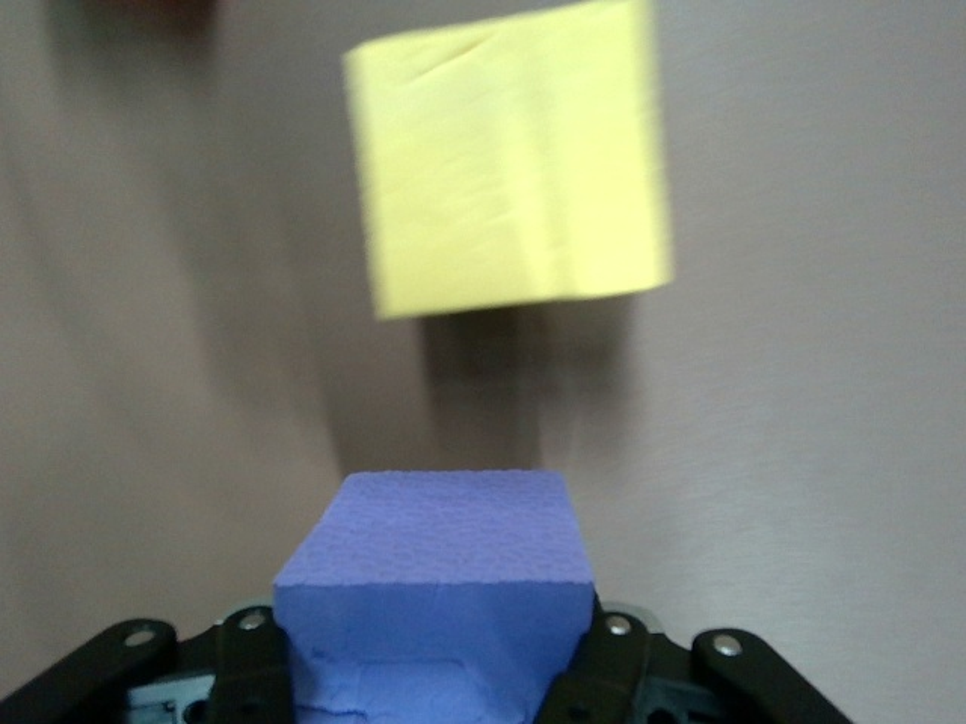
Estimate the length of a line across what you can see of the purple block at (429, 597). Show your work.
True size ≈ 5.8 cm
Endpoints: (275, 597), (592, 597)
Size in the image = 592 − 275 = 317 px
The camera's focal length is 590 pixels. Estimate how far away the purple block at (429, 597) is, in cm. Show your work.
Depth = focal length × true size ÷ size in the image = 590 × 5.8 ÷ 317 = 10.8 cm
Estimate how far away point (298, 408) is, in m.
0.203
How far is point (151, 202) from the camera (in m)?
0.202
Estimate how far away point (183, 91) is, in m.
0.195
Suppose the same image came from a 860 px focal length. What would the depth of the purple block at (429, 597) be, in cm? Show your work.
Depth = focal length × true size ÷ size in the image = 860 × 5.8 ÷ 317 = 15.7 cm
